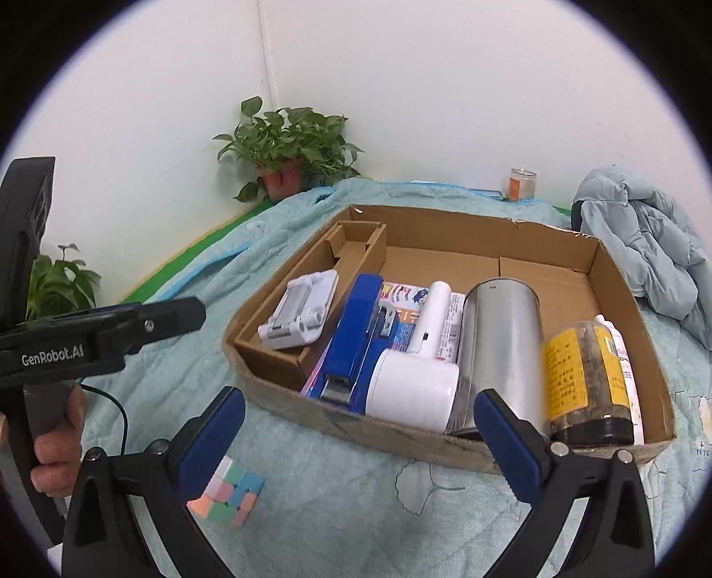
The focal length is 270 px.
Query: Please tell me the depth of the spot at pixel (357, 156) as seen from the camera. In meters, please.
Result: About 0.827 m.
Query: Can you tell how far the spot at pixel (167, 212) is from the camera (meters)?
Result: About 0.591 m.
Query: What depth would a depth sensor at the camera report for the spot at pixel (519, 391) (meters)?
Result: About 0.154 m.
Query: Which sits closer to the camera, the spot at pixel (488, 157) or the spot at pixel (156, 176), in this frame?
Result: The spot at pixel (156, 176).
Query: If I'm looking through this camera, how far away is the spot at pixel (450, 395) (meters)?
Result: About 0.159 m.
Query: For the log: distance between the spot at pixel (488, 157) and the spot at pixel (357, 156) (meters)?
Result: About 0.436 m.
